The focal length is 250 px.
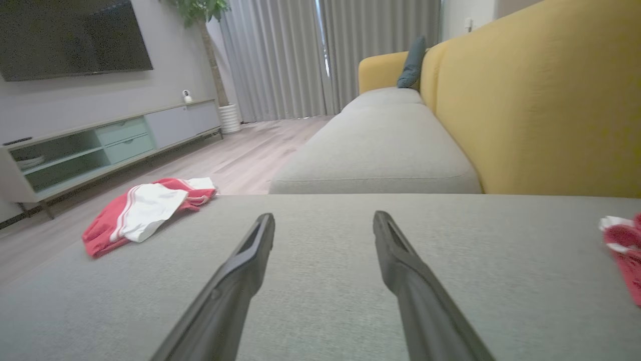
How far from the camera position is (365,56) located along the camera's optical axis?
331.3cm

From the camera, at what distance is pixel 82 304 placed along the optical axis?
0.963 ft

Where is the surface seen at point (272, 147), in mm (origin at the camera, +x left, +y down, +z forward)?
(478, -530, 2439)

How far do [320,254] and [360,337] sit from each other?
4.45 inches

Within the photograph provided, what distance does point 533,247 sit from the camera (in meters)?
0.264

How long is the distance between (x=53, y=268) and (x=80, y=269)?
0.076 metres

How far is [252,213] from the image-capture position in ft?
1.427

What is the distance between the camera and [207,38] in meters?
3.087

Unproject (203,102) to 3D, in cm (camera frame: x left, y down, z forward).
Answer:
(135.6, -114.6, 282.3)

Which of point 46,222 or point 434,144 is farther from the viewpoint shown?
point 46,222

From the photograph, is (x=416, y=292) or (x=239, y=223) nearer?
(x=416, y=292)

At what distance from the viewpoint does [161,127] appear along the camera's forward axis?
7.640ft

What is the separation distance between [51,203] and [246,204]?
7.731ft

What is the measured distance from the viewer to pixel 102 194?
1.851 metres

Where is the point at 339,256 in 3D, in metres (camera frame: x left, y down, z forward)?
(-0.022, 0.066, 0.291)

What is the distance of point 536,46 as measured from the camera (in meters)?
0.406

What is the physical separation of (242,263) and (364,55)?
384.5 centimetres

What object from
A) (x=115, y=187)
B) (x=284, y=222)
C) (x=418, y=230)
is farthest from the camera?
(x=115, y=187)

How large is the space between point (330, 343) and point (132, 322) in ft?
0.712

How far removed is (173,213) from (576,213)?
657mm

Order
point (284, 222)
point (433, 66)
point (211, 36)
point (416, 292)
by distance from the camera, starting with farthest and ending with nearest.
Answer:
point (211, 36) → point (433, 66) → point (284, 222) → point (416, 292)

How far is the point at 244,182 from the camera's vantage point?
5.400ft

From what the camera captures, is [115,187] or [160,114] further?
[160,114]
